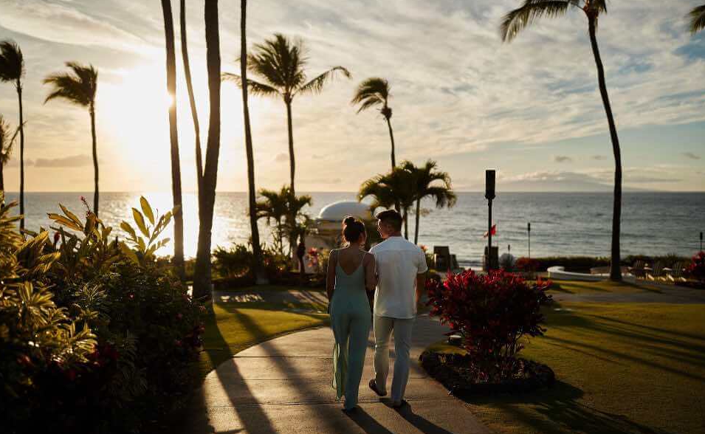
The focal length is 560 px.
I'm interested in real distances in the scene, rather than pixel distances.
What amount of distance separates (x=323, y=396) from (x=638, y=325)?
27.5 ft

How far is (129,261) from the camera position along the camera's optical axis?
6.40 metres

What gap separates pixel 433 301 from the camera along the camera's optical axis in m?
6.95

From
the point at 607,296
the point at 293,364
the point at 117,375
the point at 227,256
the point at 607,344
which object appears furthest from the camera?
the point at 227,256

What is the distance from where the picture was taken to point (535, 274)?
2988 centimetres

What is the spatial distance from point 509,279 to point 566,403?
4.96 ft

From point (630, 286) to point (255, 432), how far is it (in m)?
21.7

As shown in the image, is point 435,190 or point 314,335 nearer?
point 314,335

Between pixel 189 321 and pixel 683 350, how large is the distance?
7.77 meters

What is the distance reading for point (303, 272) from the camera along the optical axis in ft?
76.2

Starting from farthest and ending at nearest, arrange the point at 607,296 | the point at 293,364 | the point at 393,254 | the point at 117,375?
the point at 607,296 → the point at 293,364 → the point at 393,254 → the point at 117,375

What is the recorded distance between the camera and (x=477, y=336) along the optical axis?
258 inches

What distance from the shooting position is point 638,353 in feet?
28.6

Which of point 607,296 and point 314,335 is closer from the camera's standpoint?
point 314,335

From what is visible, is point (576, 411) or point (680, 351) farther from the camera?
point (680, 351)

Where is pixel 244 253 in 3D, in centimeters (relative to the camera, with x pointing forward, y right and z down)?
(2419, -466, 158)

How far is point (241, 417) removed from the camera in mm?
5444

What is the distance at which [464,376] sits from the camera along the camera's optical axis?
678 centimetres

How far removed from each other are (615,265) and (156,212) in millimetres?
22505

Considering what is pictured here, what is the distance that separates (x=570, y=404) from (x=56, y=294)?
17.5 feet

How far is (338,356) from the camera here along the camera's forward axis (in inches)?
228

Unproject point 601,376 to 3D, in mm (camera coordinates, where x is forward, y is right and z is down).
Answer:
(7315, 3253, 2090)

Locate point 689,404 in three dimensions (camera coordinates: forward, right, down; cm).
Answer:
(615, 371, 206)
